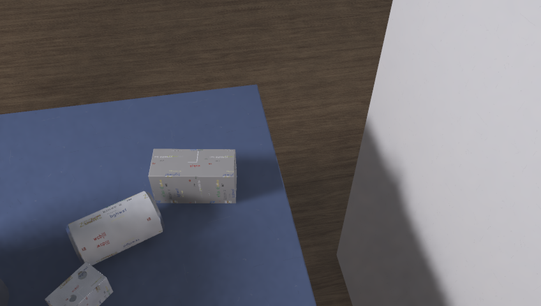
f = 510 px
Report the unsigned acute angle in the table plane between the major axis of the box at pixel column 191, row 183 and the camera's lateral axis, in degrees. 0°
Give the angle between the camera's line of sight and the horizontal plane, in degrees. 49°
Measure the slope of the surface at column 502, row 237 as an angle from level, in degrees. 90°
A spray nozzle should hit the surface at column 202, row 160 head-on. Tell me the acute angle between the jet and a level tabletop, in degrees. 90°
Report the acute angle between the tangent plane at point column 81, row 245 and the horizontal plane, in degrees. 38°
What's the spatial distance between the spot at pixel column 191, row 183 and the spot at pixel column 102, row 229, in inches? 6 inches
